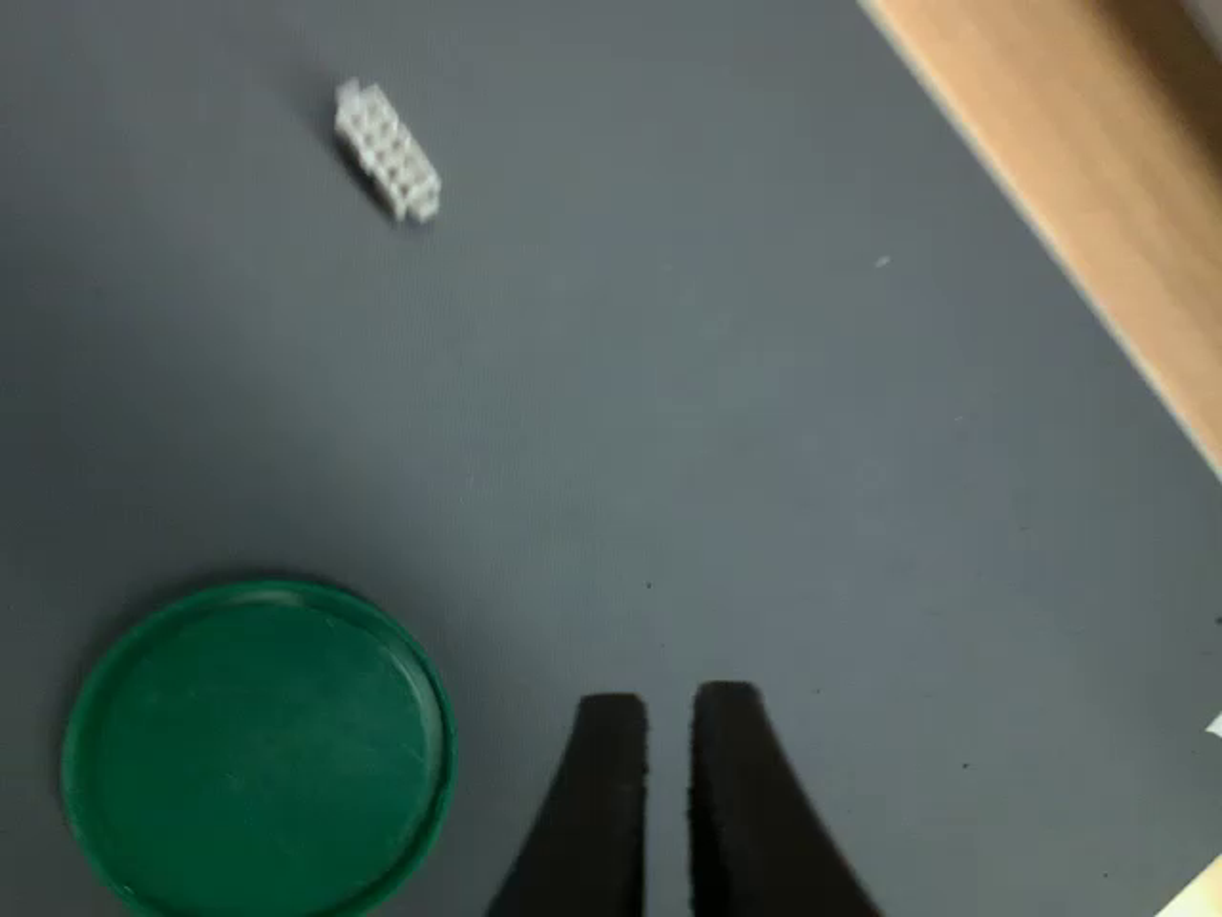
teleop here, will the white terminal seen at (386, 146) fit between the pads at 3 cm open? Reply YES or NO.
YES
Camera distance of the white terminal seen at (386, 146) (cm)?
I'd estimate 26.5 cm.
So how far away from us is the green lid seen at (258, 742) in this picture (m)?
0.269 m from the camera.
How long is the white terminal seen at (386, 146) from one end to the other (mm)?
I'd put the white terminal seen at (386, 146) at 35 mm.
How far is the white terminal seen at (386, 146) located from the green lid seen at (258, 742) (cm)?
approx 14.0 cm
